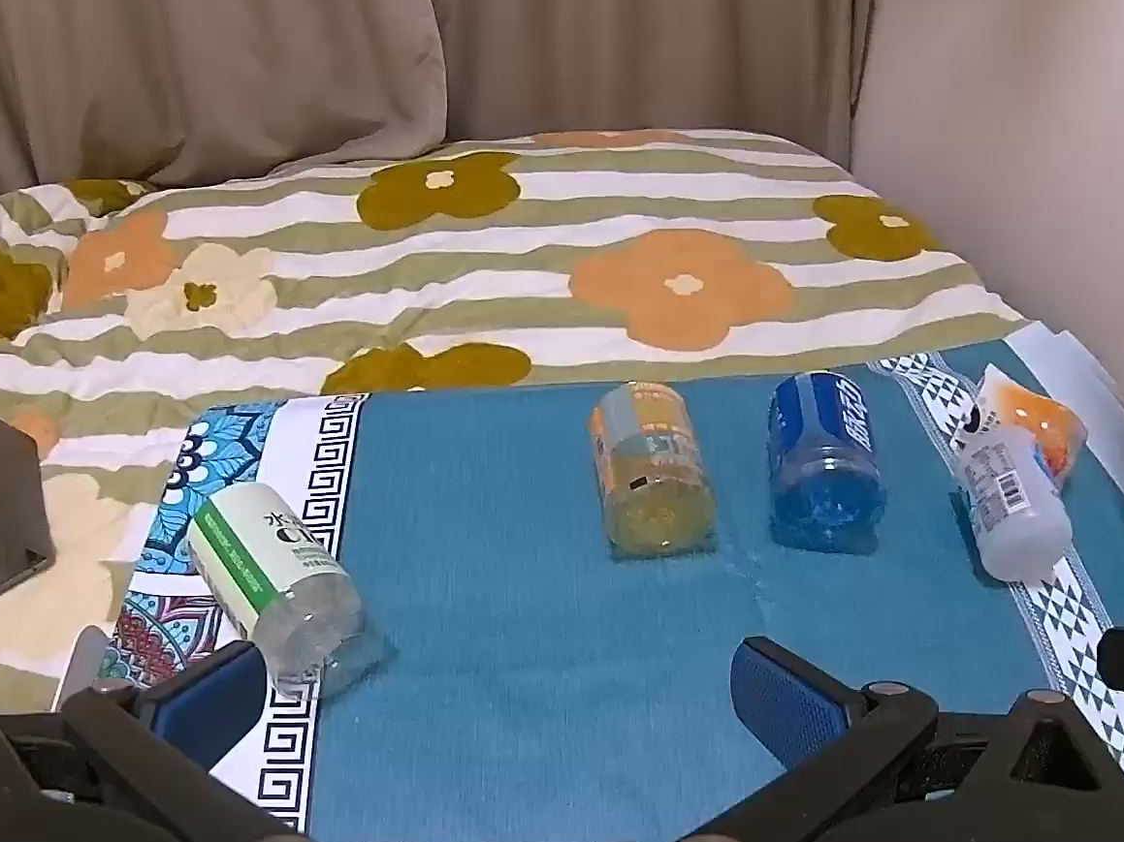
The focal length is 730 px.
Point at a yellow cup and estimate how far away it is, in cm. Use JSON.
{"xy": [654, 470], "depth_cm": 35.0}
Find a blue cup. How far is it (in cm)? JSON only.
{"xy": [823, 460], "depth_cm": 34.1}
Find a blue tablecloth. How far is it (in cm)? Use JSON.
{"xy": [513, 586], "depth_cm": 37.9}
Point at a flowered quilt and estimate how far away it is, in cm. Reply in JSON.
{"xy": [513, 247], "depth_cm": 96.6}
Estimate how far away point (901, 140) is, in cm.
111.1
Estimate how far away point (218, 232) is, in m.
1.086
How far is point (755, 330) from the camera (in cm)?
80.9
